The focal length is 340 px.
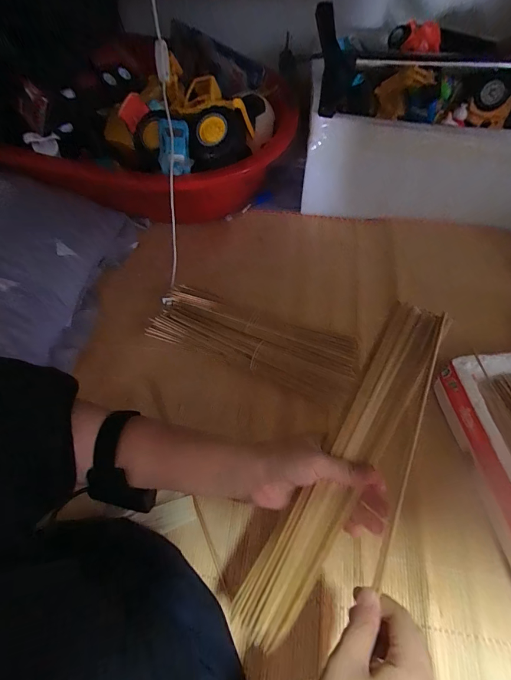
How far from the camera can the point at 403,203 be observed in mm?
742

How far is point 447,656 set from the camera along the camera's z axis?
0.36 metres

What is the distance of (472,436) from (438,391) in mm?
76

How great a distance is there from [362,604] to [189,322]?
467 millimetres

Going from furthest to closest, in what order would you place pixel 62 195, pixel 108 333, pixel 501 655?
pixel 62 195 → pixel 108 333 → pixel 501 655

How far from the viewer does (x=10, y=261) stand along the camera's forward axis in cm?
61.3

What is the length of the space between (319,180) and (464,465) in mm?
598

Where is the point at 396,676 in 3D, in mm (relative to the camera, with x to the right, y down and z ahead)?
(89, 212, 215)

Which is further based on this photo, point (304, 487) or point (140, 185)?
point (140, 185)

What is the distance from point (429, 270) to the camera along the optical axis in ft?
2.27

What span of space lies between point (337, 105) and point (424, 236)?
32.1 cm

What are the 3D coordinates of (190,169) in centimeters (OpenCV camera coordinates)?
(-12.0, -31.6, 63.2)

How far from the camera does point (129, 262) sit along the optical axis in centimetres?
74.3

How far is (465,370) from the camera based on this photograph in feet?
1.59

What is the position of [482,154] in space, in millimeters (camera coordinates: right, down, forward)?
(423, -346, 638)

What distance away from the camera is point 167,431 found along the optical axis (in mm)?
347

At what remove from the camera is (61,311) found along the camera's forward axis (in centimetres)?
63.7

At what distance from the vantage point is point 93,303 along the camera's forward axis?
26.80 inches

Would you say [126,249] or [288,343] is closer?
[288,343]

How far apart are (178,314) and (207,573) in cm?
40.0

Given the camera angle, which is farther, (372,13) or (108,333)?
(372,13)

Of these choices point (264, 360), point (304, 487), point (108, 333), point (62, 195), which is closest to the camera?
point (304, 487)

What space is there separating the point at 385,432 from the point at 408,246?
52.2 cm
